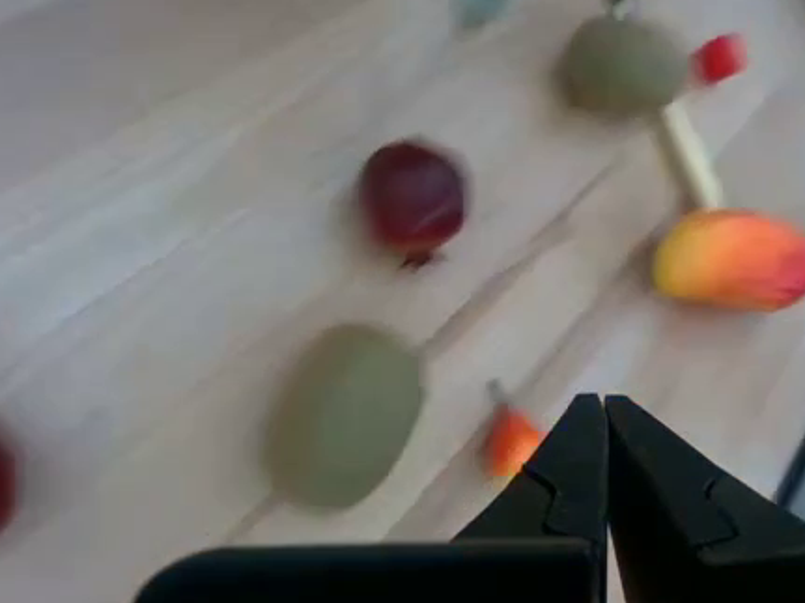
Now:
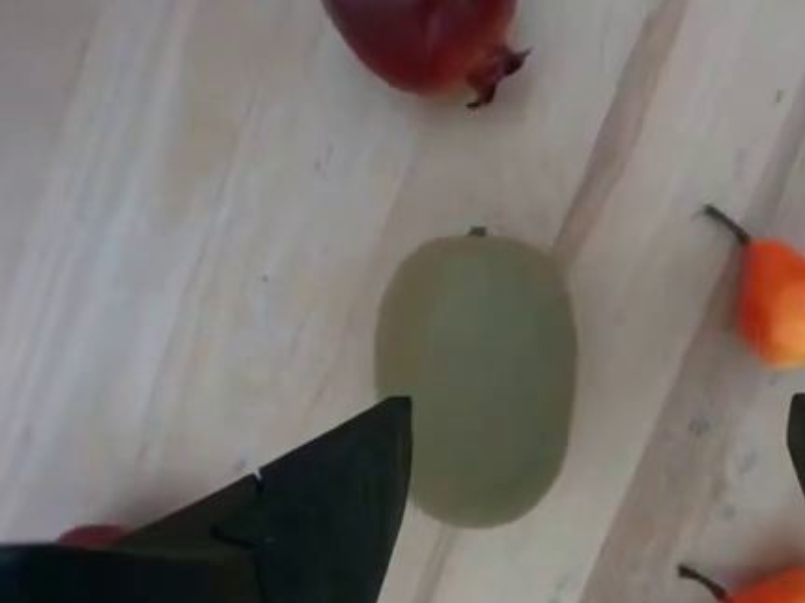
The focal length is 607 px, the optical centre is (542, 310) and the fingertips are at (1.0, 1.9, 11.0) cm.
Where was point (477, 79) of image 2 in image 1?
[416, 254]
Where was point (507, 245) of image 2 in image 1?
[392, 344]
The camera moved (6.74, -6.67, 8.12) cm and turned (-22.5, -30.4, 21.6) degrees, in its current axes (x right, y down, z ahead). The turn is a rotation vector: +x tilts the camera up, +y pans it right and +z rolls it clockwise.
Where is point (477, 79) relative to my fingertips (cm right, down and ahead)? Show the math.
Match in image 1: (416, 254)
Lens distortion: small
With the camera's turn undone = (416, 254) rotated by (22.5, 30.4, -21.6) degrees = (682, -20)
Disparity in x = 682 - 477 = 205 px
Pixels from centre = 682 - 542 = 140 px
Depth = (focal length * move right - pixels from centre * move ahead) / disparity = (607 * 6.74 - 140 * 8.12) / 205 = (4091.18 - 1136.8) / 205 = 2954.38 / 205 = 14.4 cm
Right of the camera = (x - centre x) * depth / focal length = (477 - 542) * 14.4 / 607 = -1.5 cm
Down from the camera = (y - centre y) * depth / focal length = (79 - 310) * 14.4 / 607 = -5.5 cm
Offset = (right, down, depth) - fingertips = (-1.5, -5.5, 14.4) - (1.0, 1.9, 11.0) = (-2.5, -7.4, 3.4) cm
Between the fingers? no
